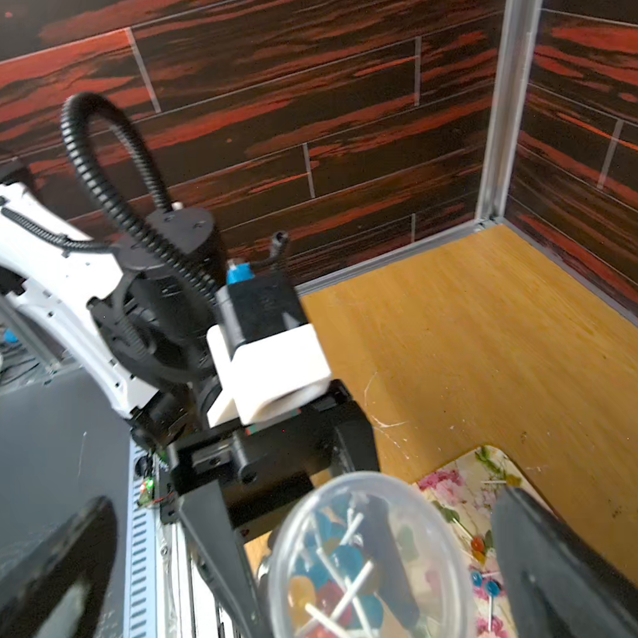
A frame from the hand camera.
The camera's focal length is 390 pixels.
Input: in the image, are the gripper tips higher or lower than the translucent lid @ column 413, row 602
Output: higher
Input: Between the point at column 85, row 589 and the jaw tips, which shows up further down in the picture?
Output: the point at column 85, row 589
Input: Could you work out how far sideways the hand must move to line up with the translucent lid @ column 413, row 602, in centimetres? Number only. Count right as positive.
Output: +3.1
